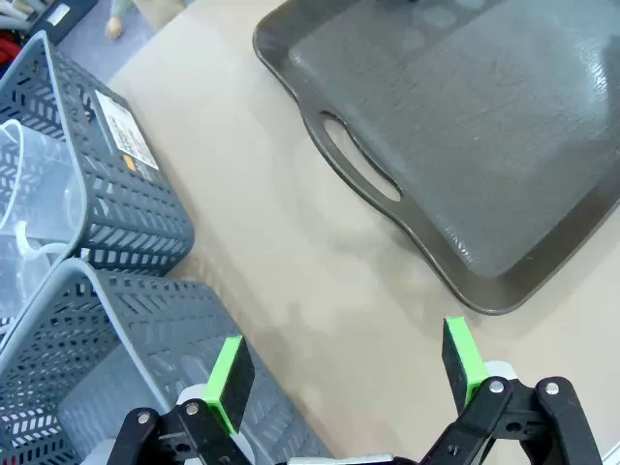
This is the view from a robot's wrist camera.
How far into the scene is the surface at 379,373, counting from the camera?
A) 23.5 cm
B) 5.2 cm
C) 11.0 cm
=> A
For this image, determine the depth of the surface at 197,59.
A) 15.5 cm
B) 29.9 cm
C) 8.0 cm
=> B
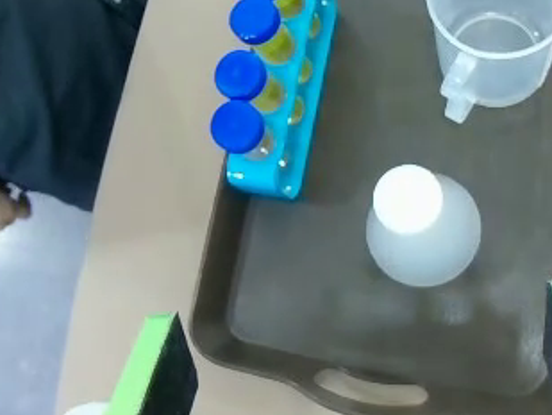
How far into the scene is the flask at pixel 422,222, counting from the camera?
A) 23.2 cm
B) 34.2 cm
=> B
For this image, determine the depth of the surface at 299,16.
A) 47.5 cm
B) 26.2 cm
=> A
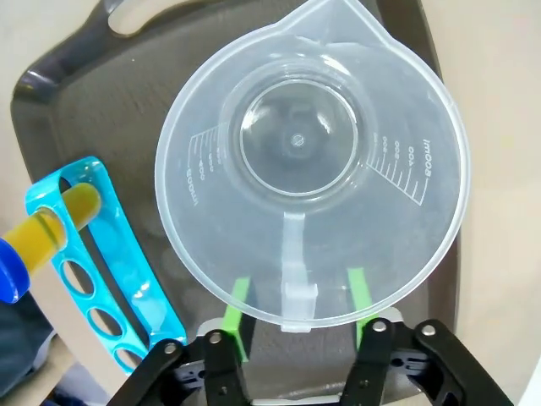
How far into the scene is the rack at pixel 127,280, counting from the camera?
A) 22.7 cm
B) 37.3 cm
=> A
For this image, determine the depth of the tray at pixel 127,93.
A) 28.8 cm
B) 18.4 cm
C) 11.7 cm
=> B
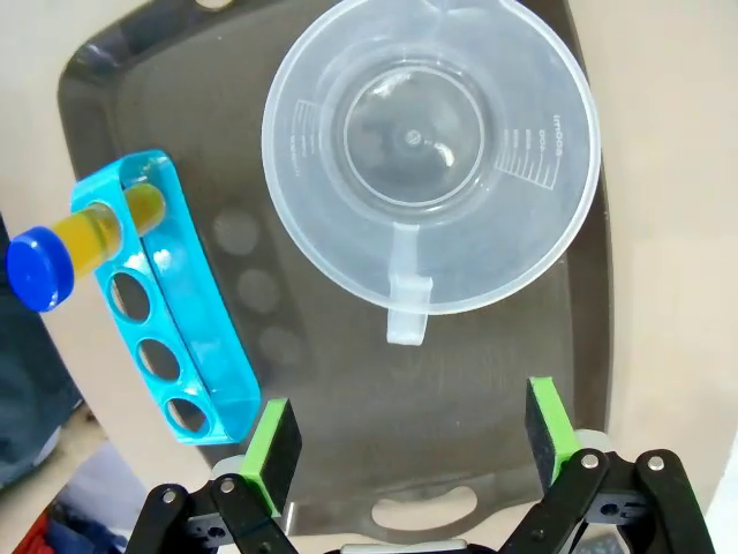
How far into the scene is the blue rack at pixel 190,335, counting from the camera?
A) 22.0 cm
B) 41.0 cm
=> A
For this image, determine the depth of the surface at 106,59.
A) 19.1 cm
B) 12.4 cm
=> A
